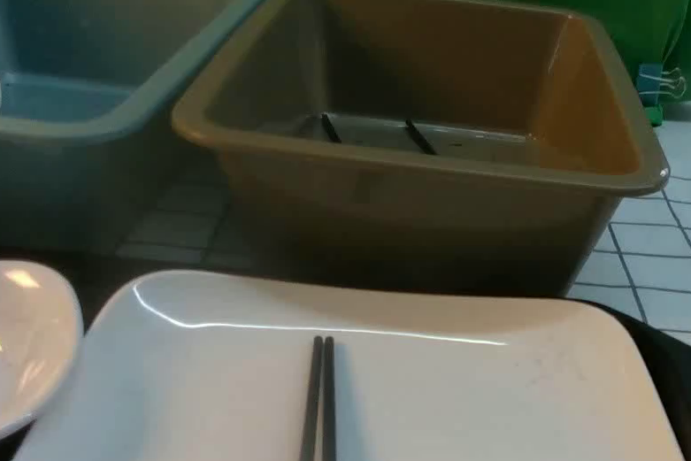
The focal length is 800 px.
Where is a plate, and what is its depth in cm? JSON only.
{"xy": [501, 412], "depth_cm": 35.1}
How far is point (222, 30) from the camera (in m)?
0.464
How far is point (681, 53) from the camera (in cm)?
62.7
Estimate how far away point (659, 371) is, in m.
0.361
